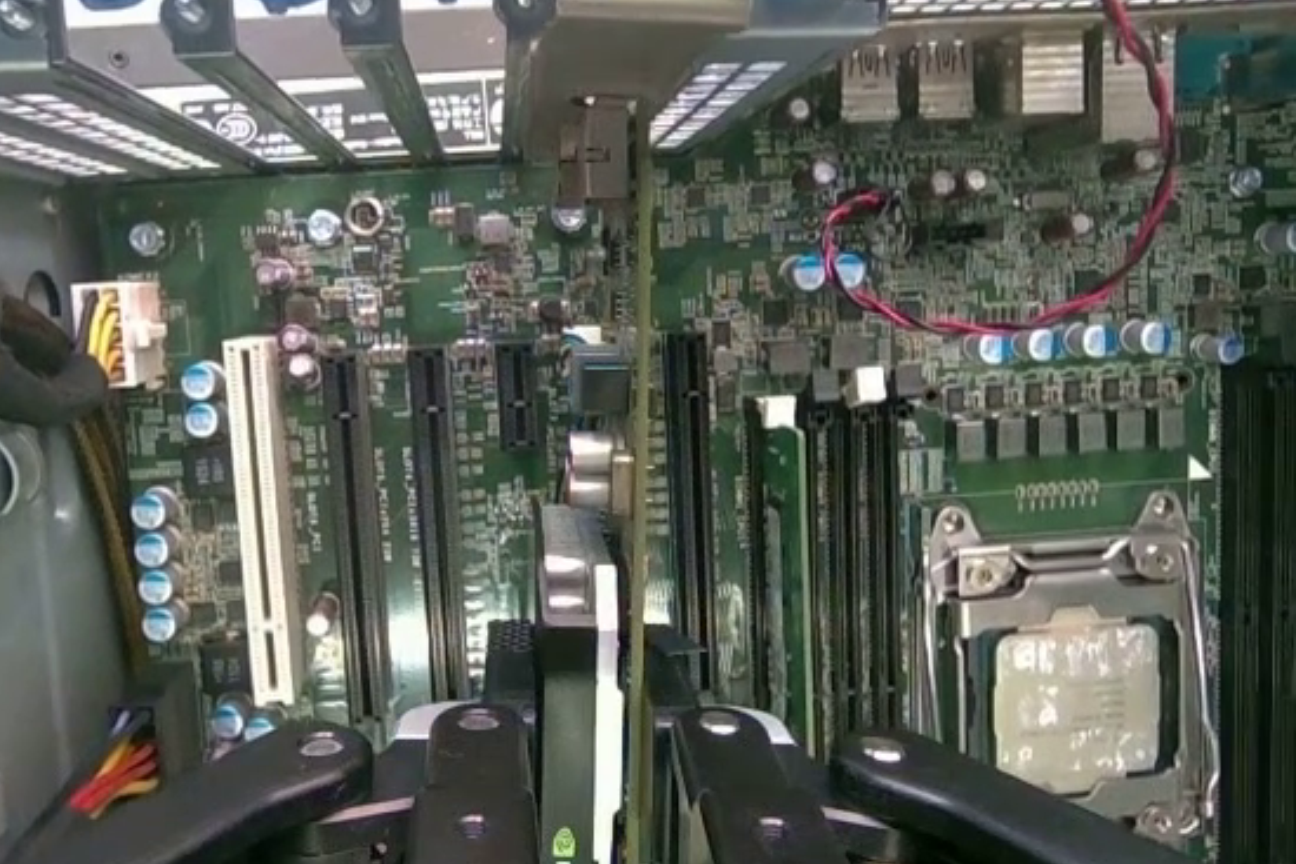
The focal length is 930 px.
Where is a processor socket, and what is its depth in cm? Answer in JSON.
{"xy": [1073, 681], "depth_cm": 23.2}
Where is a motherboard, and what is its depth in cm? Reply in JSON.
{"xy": [427, 257], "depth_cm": 22.3}
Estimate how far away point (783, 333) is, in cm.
22.8
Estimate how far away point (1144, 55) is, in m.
0.131
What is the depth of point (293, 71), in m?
0.131
